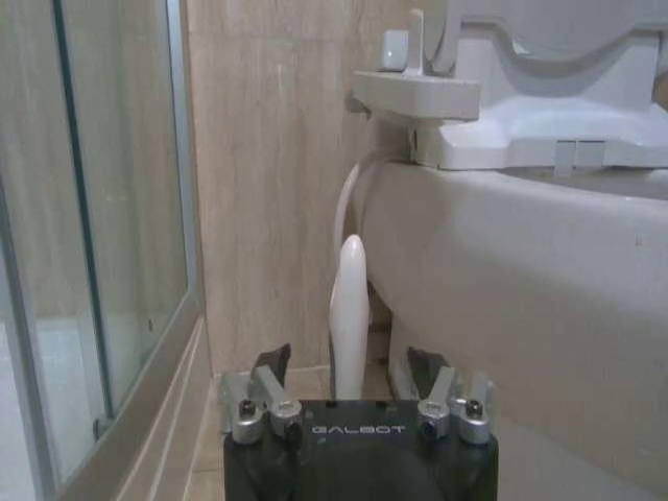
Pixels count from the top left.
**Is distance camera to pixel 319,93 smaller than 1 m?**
Yes.

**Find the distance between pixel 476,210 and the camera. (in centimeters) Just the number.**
34.7

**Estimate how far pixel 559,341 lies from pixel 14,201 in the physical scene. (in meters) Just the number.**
0.466

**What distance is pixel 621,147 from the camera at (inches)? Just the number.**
18.6

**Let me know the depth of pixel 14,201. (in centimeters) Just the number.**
28.2

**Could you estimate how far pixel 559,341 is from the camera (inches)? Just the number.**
11.2

